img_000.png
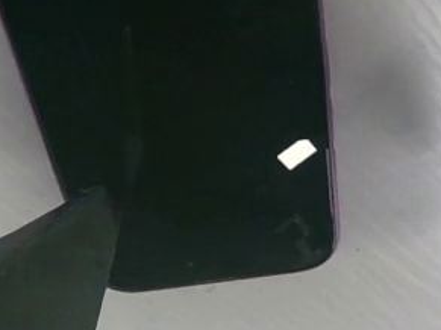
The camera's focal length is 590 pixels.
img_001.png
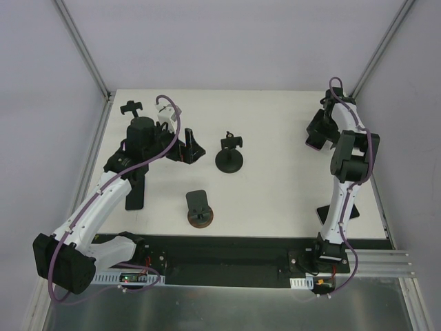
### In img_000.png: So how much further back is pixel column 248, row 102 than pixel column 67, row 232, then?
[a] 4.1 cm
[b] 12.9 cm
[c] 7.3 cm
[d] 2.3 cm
[d]

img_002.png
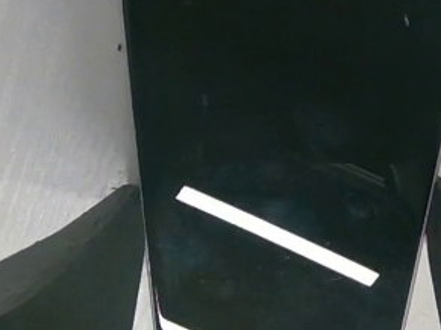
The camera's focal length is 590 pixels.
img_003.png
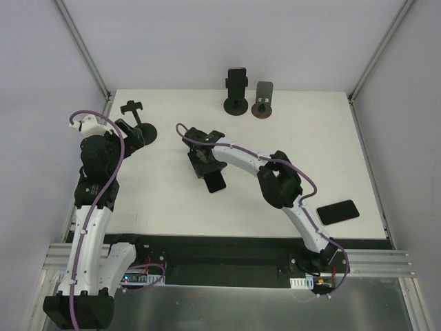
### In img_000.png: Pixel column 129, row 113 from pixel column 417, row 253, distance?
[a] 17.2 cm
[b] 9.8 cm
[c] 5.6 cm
[b]

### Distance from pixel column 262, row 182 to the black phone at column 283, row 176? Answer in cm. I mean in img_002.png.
0.5 cm

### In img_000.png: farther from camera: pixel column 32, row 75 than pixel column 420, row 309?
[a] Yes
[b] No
[b]

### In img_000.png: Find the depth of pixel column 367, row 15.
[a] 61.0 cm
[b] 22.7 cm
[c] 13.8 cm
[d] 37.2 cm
[c]

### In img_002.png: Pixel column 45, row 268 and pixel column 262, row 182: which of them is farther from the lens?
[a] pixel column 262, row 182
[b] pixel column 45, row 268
[a]

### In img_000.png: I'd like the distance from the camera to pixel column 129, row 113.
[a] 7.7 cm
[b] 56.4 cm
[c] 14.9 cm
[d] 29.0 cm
[c]

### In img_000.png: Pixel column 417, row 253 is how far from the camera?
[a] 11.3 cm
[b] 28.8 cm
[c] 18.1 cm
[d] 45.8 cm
[c]

